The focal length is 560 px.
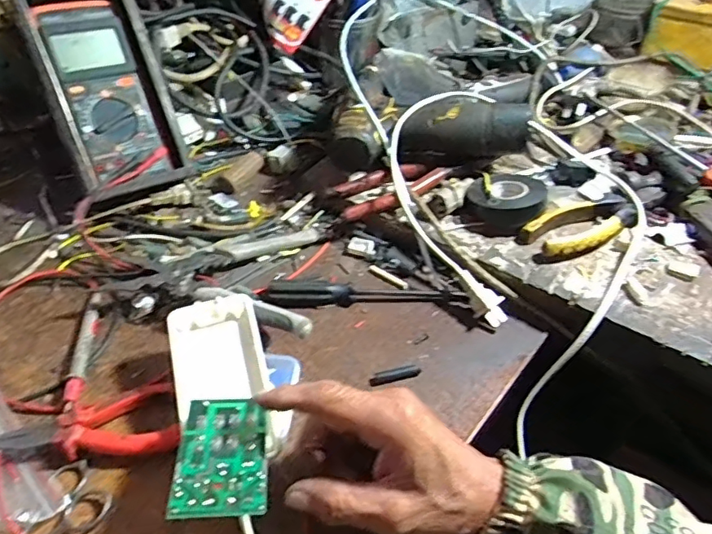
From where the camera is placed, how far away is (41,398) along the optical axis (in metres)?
0.405

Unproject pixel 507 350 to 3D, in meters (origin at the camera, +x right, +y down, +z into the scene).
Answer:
(0.127, 0.070, 0.467)

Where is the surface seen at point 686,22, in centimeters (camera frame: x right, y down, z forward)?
(48.2, -35.7, 81.3)

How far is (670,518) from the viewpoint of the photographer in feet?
1.115

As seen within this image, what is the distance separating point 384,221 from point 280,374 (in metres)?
0.196

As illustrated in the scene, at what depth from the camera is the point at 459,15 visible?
2.627 ft

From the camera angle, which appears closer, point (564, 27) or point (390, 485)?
point (390, 485)

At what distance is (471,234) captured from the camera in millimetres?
521

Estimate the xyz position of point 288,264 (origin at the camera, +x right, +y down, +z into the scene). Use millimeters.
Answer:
(-63, -3, 524)

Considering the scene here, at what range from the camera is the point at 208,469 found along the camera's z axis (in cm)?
31.6

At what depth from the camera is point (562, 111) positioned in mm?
715

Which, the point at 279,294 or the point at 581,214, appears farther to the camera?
the point at 581,214

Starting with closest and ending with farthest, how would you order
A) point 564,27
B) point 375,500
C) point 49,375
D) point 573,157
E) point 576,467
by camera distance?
1. point 375,500
2. point 576,467
3. point 49,375
4. point 573,157
5. point 564,27

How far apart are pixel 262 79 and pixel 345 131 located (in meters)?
0.222

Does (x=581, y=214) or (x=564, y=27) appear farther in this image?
(x=564, y=27)

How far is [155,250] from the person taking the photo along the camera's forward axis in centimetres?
52.9

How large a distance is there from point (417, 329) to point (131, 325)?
0.238m

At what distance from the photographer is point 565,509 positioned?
31.9 centimetres

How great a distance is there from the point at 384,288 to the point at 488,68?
425 millimetres

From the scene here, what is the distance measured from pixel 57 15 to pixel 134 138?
13.0 cm

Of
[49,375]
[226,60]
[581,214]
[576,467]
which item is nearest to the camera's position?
[576,467]

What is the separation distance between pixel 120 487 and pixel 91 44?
1.368ft

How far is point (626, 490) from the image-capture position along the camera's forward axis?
345 millimetres
